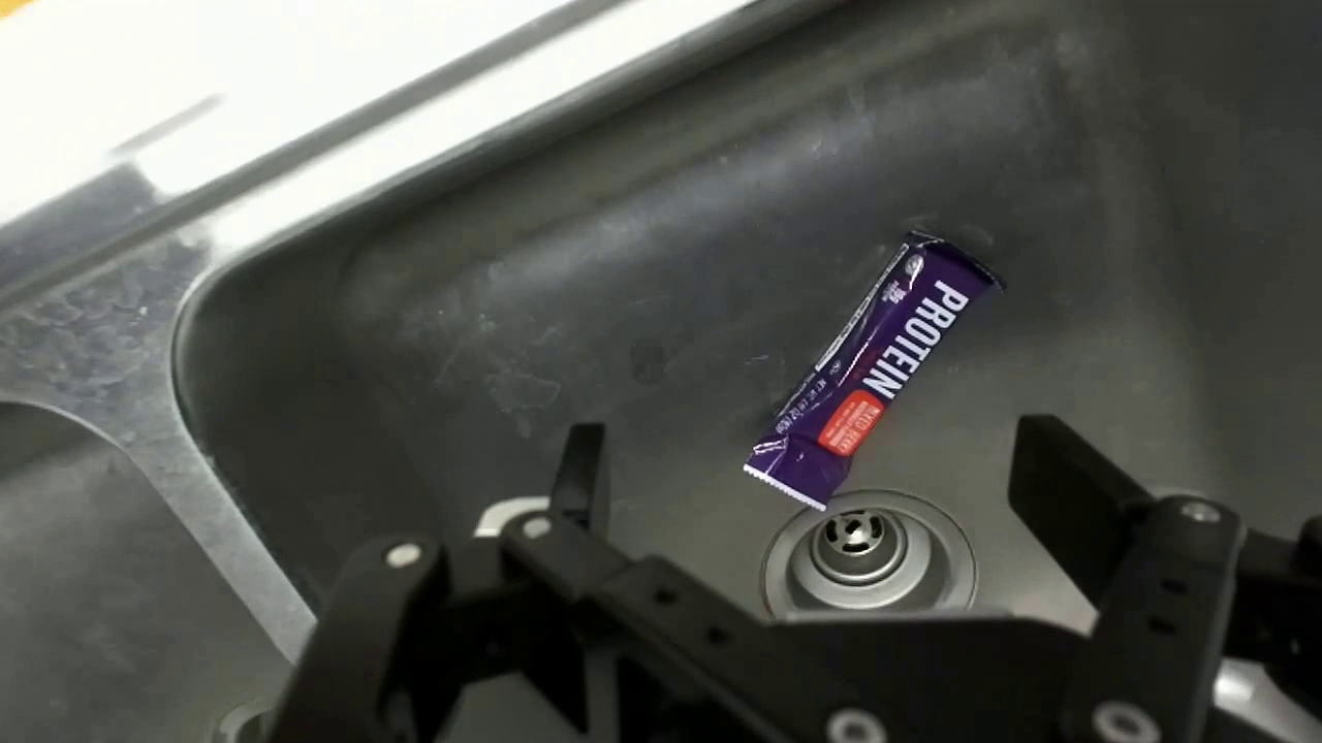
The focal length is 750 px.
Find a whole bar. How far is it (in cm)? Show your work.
Pixel: (879, 360)
Edge pixels: (779, 488), (962, 251)
Apparent span = √((962 - 779)² + (488 - 251)²) = 299 px
Actual span ≈ 13.8 cm
Distance = focal length × actual span / apparent span = 750 × 13.8 / 299 = 34.6 cm
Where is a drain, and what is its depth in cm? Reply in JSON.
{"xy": [857, 552], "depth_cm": 42.3}
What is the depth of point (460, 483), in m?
0.386
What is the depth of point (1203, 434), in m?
0.338
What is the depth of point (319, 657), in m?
0.086
